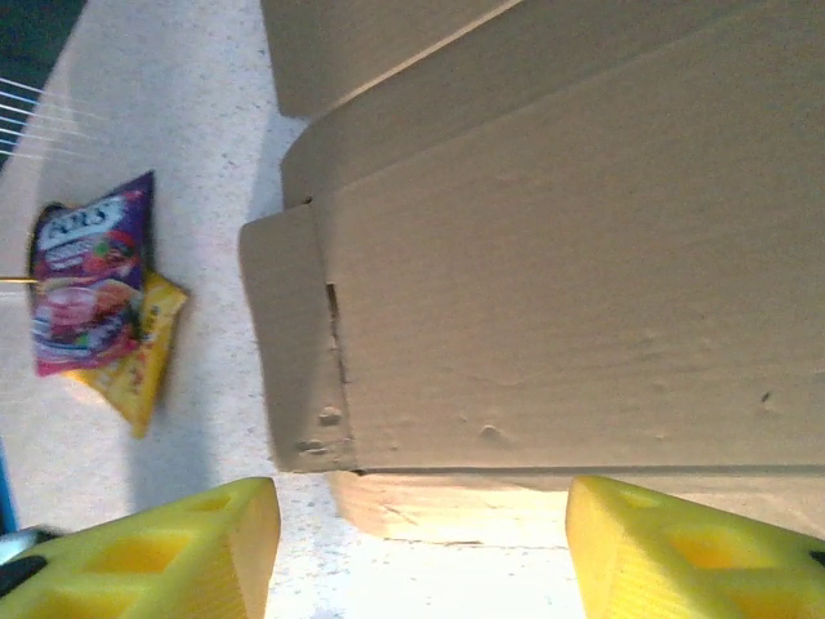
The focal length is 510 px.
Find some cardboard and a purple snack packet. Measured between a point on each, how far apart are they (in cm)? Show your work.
Cardboard: pixel (548, 265), depth ≈ 21.9 cm
Purple snack packet: pixel (87, 248), depth ≈ 41.0 cm
Gap in the image plane ≈ 32.9 cm
Depth gap = 41.0 - 21.9 = 19.1 cm
Total distance = √(gap in the image plane² + depth gap²) = √(32.9² + 19.1²) = 38.0 cm
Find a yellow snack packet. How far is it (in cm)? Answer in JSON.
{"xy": [126, 381], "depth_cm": 42.0}
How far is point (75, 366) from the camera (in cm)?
42.1
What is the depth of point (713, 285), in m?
0.184
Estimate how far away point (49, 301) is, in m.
0.419
